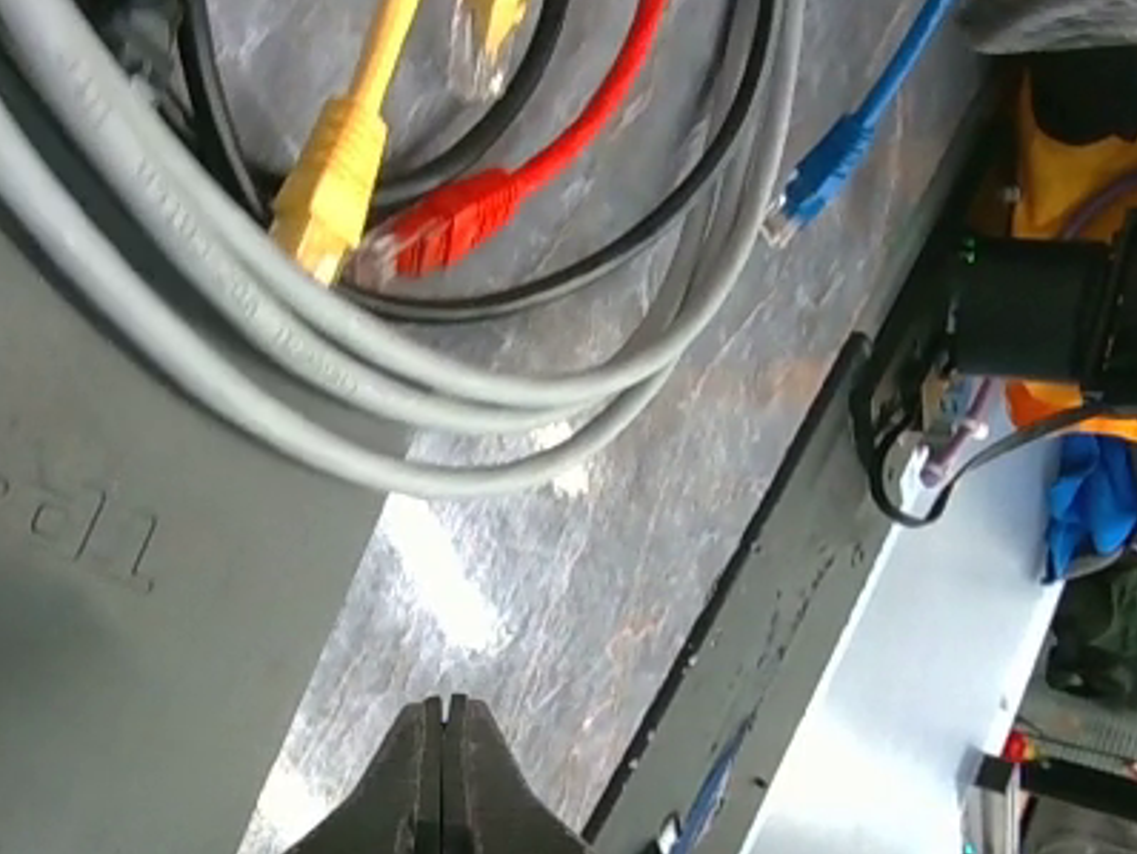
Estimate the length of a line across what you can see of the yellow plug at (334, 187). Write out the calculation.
True size ≈ 1.3 cm
Edges: (295, 168), (369, 205)
Size in the image = √((369 - 295)² + (205 - 168)²) = 83 px
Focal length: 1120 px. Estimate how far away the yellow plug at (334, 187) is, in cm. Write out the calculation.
Distance = focal length · true size / size in the image = 1120 · 1.3 / 83 = 17.5 cm
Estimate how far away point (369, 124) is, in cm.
18.8
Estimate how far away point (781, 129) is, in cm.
30.8
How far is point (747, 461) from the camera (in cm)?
39.3
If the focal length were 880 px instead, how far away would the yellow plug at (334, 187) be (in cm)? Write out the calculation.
Distance = focal length · true size / size in the image = 880 · 1.3 / 83 = 13.8 cm
